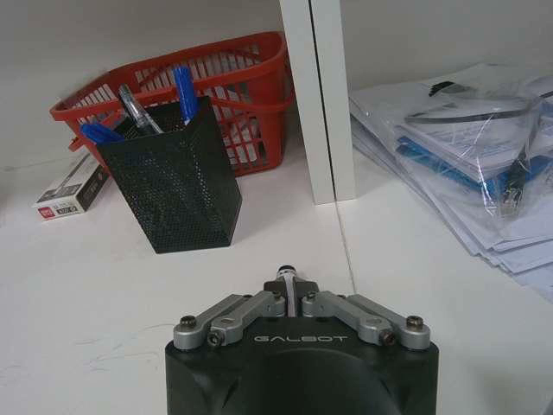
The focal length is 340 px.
> What's the camera depth reading for the red basket at <246, 87>?
308 mm.
> What's the camera depth reading for pixel <98, 92>?
421 mm.
> What's the camera depth reading for pixel <365, 15>?
423 mm.
> What's the camera depth reading for pixel <333, 147>?
275 mm.
> What's the camera depth reading for pixel <498, 312>?
194 mm.
> What's the camera depth reading for pixel <537, 124>?
272 mm.
> How far back from pixel <495, 321> is pixel <270, 271> along the optical axis?
68 mm.
